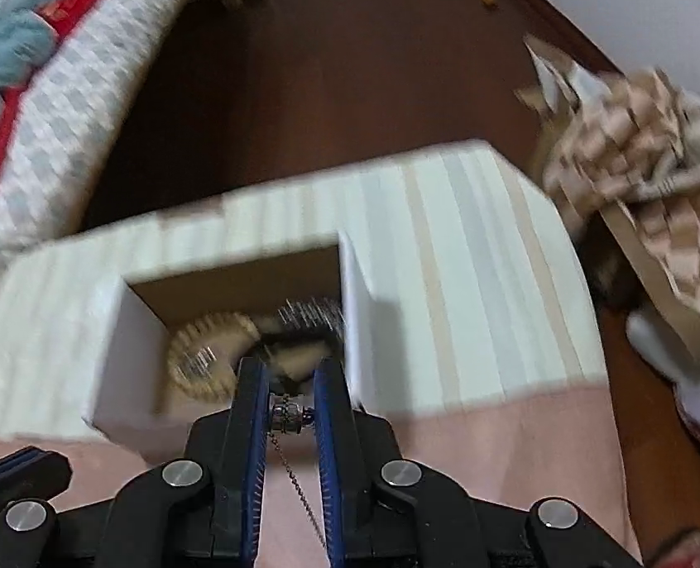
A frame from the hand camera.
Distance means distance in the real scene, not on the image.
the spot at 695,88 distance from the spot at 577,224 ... 0.436 meters.
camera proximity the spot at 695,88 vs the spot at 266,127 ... The spot at 695,88.
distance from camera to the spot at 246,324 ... 0.386 meters.
